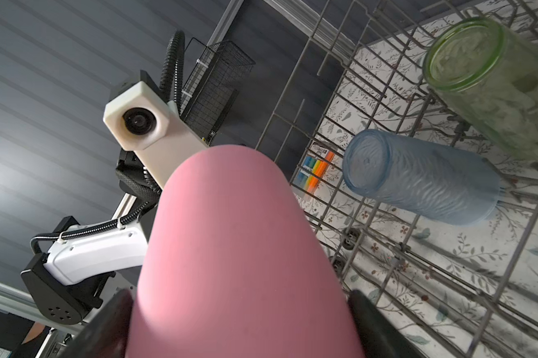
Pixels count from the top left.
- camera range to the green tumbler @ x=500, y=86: 21.8 cm
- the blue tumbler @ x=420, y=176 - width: 7.3 cm
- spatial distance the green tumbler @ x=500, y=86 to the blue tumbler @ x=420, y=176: 9.3 cm
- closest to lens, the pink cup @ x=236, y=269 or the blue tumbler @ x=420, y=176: the pink cup
